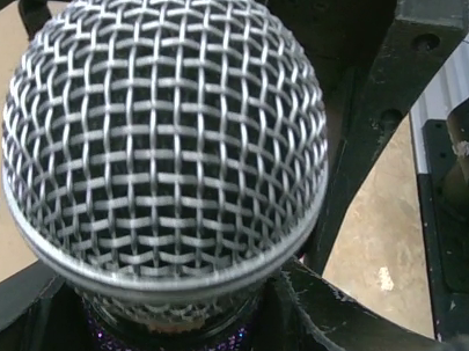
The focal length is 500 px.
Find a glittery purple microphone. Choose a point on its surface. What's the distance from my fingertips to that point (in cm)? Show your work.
Where the fingertips would meet: at (176, 234), depth ≈ 14.8 cm
Glittery purple microphone: at (166, 166), depth ≈ 7.0 cm
Ahead = object depth - fingertip depth = 7.0 - 14.8 = -7.8 cm
Right of the fingertips ≈ 0.3 cm
Down from the fingertips ≈ -2.2 cm
Total distance = √(ahead² + right² + down²) = √((-7.8)² + 0.3² + (-2.2)²) = 8.1 cm
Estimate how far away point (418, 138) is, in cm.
56.8
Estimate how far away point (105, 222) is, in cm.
7.1
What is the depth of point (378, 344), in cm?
6.5
